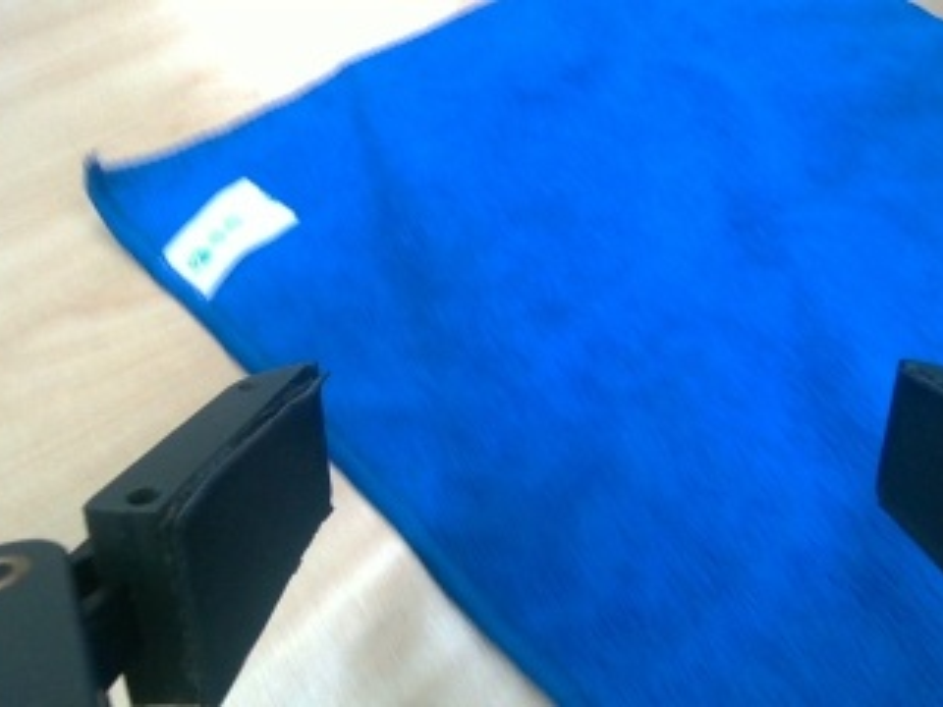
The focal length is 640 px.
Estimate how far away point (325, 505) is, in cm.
9.6
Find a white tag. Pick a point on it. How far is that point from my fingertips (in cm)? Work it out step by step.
Where the fingertips would meet: pixel (589, 395), depth ≈ 11.4 cm
White tag: pixel (240, 222), depth ≈ 18.4 cm
Ahead = object depth − fingertip depth = 18.4 − 11.4 = 7.0 cm
Right of the fingertips ≈ -9.5 cm
Down from the fingertips ≈ -4.5 cm
Straight-line distance = √(ahead² + right² + down²) = √(7.0² + (-9.5)² + (-4.5)²) = 12.6 cm
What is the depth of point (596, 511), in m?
0.144
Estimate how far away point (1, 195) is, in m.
0.188
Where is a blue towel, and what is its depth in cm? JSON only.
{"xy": [608, 228], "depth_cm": 18.9}
